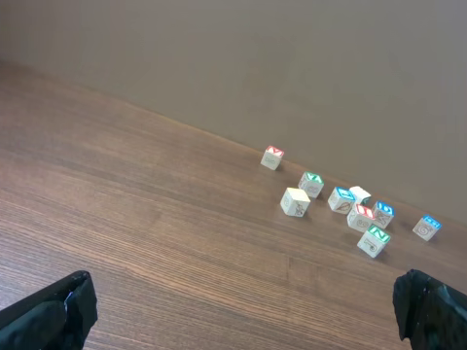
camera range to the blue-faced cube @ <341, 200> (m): 0.515
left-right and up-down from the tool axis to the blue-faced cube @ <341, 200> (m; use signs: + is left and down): (-0.147, 0.191)
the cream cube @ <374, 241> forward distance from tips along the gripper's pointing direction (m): 0.288
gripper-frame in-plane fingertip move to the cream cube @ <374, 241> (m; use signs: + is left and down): (-0.173, 0.207)
